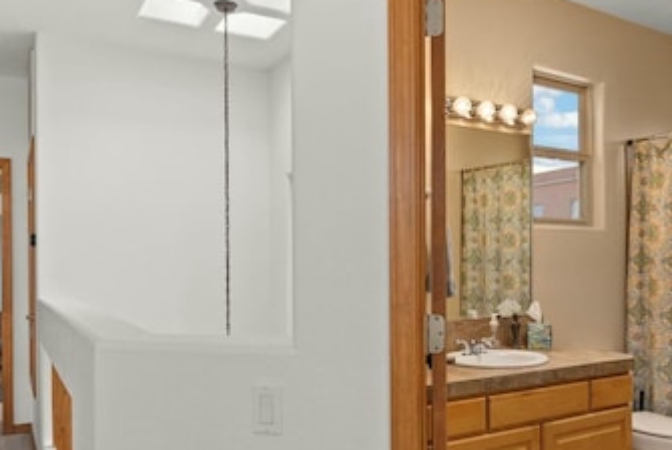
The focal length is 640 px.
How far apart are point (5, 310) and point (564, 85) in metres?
4.07

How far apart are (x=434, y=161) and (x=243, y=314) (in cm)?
317

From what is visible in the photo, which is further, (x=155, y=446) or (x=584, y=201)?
(x=584, y=201)

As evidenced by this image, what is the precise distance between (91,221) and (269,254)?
3.94 ft

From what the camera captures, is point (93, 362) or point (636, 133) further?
point (636, 133)

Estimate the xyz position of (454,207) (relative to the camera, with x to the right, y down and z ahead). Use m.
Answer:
(0.59, -0.08, 3.12)

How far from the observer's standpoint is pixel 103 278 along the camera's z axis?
393 cm

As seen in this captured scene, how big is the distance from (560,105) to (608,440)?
1.80 meters

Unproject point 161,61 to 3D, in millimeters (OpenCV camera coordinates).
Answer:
(-1114, -1039, 4233)

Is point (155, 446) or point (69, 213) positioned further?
point (69, 213)

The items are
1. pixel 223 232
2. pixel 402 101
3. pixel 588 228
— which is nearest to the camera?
pixel 402 101

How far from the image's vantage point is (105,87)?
4.02 metres

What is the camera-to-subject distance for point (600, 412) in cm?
268

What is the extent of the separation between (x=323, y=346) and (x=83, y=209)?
2947 mm

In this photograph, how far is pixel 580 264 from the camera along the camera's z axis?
352cm

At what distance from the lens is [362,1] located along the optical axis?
4.60 ft

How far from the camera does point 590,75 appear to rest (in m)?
3.56

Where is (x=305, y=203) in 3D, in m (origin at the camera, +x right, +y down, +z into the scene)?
(-0.06, -0.04, 1.40)

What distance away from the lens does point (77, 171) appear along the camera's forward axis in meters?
3.89

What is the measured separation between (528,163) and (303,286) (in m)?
2.21

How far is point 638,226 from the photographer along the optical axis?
3.68 m

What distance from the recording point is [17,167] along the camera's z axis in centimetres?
480

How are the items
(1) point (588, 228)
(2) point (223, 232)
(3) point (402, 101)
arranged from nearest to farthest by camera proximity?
1. (3) point (402, 101)
2. (1) point (588, 228)
3. (2) point (223, 232)
